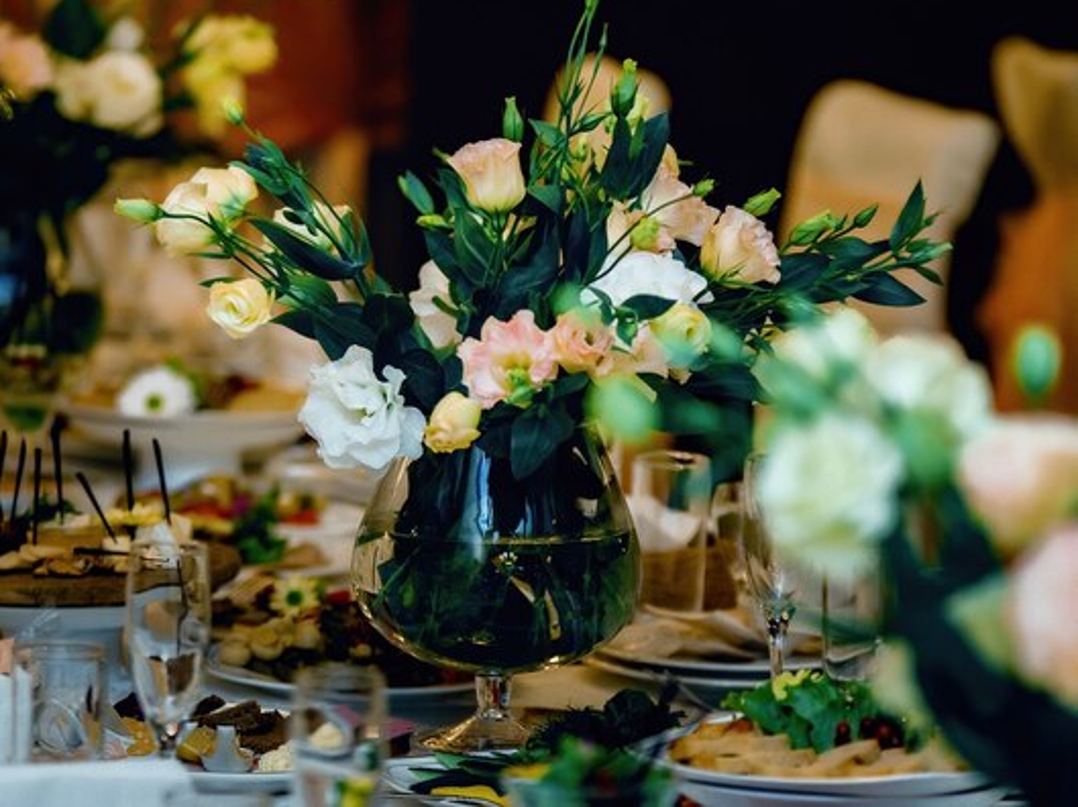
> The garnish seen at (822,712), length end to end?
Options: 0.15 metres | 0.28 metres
0.15 metres
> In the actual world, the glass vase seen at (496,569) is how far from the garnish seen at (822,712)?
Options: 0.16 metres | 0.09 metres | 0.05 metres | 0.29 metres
0.29 metres
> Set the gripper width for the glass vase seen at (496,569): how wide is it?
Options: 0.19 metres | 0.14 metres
0.19 metres
